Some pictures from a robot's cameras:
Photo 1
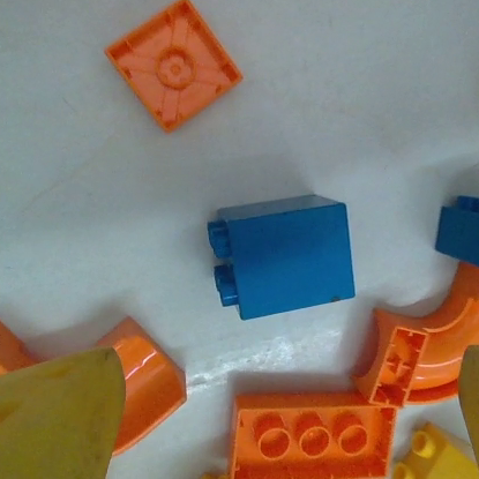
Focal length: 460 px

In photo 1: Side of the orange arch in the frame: right.
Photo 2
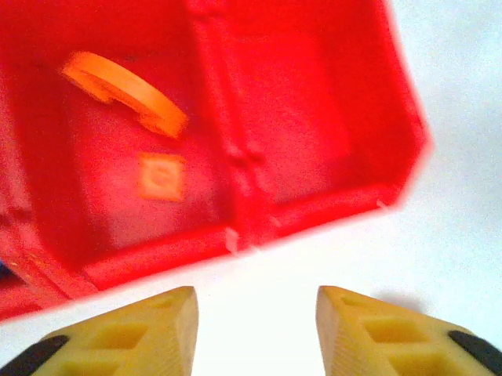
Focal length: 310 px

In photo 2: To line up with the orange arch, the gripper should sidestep left.
